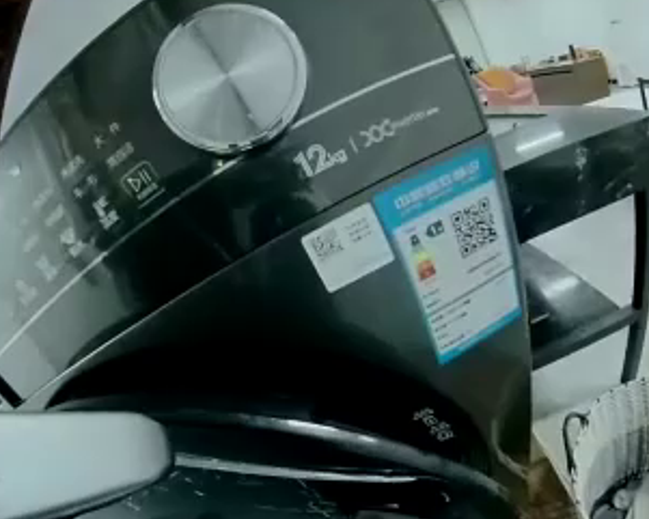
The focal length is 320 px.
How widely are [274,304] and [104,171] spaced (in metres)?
0.114

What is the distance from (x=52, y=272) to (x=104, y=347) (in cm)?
5.8

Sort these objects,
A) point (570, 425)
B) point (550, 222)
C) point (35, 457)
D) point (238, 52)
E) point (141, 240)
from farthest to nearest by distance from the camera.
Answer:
point (550, 222) > point (570, 425) > point (141, 240) > point (238, 52) > point (35, 457)

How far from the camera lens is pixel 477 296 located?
19.3cm

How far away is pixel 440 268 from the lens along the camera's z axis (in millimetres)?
183

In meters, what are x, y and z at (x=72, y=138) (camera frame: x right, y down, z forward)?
(-0.124, -0.069, 0.141)

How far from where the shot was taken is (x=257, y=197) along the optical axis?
15.9cm

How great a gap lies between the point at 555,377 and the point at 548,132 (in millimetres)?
822

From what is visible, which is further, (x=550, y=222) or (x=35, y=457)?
(x=550, y=222)

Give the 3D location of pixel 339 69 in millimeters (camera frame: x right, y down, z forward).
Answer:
(8, -87, 148)

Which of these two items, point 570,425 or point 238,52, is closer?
point 238,52

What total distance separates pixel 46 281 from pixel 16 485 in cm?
15.2

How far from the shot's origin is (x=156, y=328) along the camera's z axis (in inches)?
6.80

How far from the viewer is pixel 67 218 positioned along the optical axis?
0.152 meters

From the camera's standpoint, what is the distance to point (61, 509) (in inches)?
2.07

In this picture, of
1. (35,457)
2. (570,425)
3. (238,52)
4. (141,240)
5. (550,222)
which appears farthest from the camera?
(550,222)

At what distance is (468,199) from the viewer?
17.2 centimetres

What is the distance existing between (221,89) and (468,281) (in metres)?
0.162

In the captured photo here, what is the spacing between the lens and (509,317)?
201mm

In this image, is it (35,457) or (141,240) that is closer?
(35,457)

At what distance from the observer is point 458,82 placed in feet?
0.504

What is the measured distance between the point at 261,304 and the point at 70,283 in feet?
0.389

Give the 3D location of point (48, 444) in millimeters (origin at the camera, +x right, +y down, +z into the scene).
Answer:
(-77, 47, 61)
